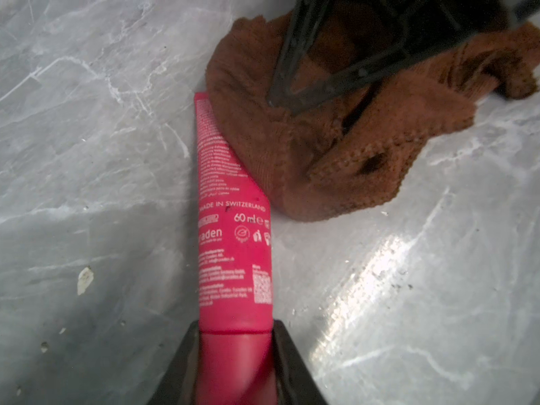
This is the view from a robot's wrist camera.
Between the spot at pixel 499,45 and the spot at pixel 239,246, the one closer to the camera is the spot at pixel 239,246.
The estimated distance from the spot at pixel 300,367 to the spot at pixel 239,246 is 0.04 m.
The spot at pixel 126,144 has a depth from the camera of 0.13 m.
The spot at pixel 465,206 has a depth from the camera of 0.14 m.
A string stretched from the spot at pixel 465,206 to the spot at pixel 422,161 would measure 0.03 m.
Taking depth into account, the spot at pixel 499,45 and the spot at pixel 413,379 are 0.17 m apart.
